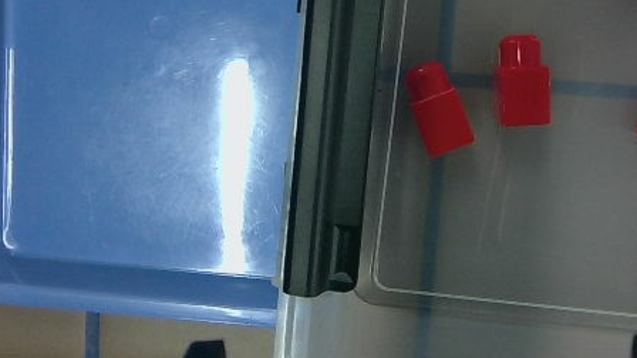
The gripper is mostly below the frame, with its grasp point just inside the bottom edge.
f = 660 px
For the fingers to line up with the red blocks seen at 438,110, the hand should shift 2.7 centimeters right.
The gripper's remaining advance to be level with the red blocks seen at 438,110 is 26.2 centimeters.
